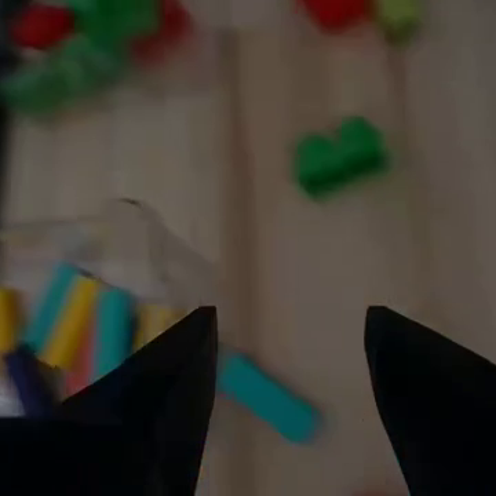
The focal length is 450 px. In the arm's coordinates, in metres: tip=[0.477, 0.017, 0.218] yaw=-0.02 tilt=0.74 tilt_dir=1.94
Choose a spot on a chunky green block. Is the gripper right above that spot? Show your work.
Chunky green block: pixel (346, 157)
Where the gripper would land: (377, 376)
Offset right in the picture ≈ -0.005 m
Offset up in the picture ≈ 0.142 m
Picture right, in the arm's axes = (cos(yaw), sin(yaw)) = (cos(-0.02), sin(-0.02)) = (1.000, -0.020)
Picture up, in the arm's axes = (-sin(yaw), cos(yaw)) = (0.020, 1.000)
Move = offset right × picture right + offset up × picture up = -0.005 × (1.000, -0.020) + 0.142 × (0.020, 1.000) = (-0.002, 0.142) m
New position = tip + move = (0.477, 0.017) + (-0.002, 0.142) = (0.475, 0.159) m
Length of the move = √((-0.002)² + 0.142²) = 0.142 m
Lined up (within 0.02 m)? 0.142 ≥ 0.02, so no
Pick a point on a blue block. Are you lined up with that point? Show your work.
Blue block: pixel (245, 385)
Where the gripper would land: (377, 376)
Offset right in the picture ≈ -0.088 m
Offset up in the picture ≈ -0.005 m
Picture right, in the arm's axes = (cos(yaw), sin(yaw)) = (cos(-0.02), sin(-0.02)) = (1.000, -0.020)
Picture up, in the arm's axes = (-sin(yaw), cos(yaw)) = (0.020, 1.000)
Move = offset right × picture right + offset up × picture up = -0.088 × (1.000, -0.020) + (-0.005) × (0.020, 1.000) = (-0.088, -0.003) m
New position = tip + move = (0.477, 0.017) + (-0.088, -0.003) = (0.389, 0.014) m
Length of the move = √((-0.088)² + (-0.003)²) = 0.088 m
Lined up (within 0.02 m)? 0.088 ≥ 0.02, so no
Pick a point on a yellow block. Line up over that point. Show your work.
Yellow block: pixel (58, 356)
Where the gripper would land: (377, 376)
Offset right in the picture ≈ -0.245 m
Offset up in the picture ≈ 0.019 m
Picture right, in the arm's axes = (cos(yaw), sin(yaw)) = (cos(-0.02), sin(-0.02)) = (1.000, -0.020)
Picture up, in the arm's axes = (-sin(yaw), cos(yaw)) = (0.020, 1.000)
Move = offset right × picture right + offset up × picture up = -0.245 × (1.000, -0.020) + 0.019 × (0.020, 1.000) = (-0.245, 0.024) m
New position = tip + move = (0.477, 0.017) + (-0.245, 0.024) = (0.232, 0.041) m
Length of the move = √((-0.245)² + 0.024²) = 0.246 m
Lined up before moving (within 0.02 m)? 0.246 ≥ 0.02, so no
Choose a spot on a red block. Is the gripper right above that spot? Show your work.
Red block: pixel (43, 22)
Where the gripper would land: (377, 376)
Offset right in the picture ≈ -0.274 m
Offset up in the picture ≈ 0.326 m
Picture right, in the arm's axes = (cos(yaw), sin(yaw)) = (cos(-0.02), sin(-0.02)) = (1.000, -0.020)
Picture up, in the arm's axes = (-sin(yaw), cos(yaw)) = (0.020, 1.000)
Move = offset right × picture right + offset up × picture up = -0.274 × (1.000, -0.020) + 0.326 × (0.020, 1.000) = (-0.267, 0.331) m
New position = tip + move = (0.477, 0.017) + (-0.267, 0.331) = (0.210, 0.348) m
Length of the move = √((-0.267)² + 0.331²) = 0.425 m
Lined up (within 0.02 m)? 0.425 ≥ 0.02, so no
